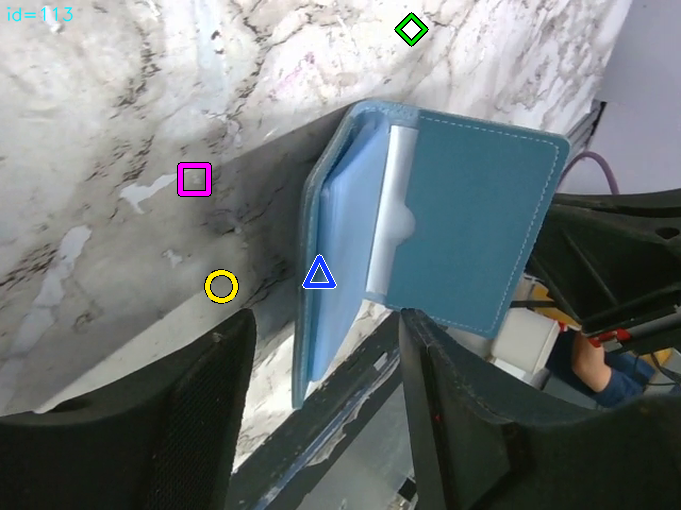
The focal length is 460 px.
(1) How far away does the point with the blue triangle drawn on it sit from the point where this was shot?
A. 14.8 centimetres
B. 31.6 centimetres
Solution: A.
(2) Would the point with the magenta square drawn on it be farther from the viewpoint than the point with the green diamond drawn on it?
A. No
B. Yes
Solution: A.
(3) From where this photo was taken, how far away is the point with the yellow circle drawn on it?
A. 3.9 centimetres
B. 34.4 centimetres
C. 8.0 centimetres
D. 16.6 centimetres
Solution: D.
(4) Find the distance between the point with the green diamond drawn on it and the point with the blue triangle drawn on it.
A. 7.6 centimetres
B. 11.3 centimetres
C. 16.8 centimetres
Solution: B.
